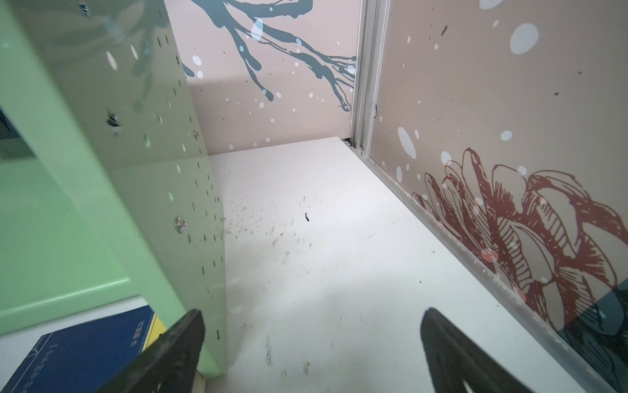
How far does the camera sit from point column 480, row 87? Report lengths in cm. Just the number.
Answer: 25
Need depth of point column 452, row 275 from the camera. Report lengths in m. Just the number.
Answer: 0.24
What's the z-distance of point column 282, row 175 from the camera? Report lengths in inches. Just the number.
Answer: 15
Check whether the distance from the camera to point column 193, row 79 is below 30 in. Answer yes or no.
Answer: Yes
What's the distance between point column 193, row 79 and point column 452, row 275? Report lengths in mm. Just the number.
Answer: 481
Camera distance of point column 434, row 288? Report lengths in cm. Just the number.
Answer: 22
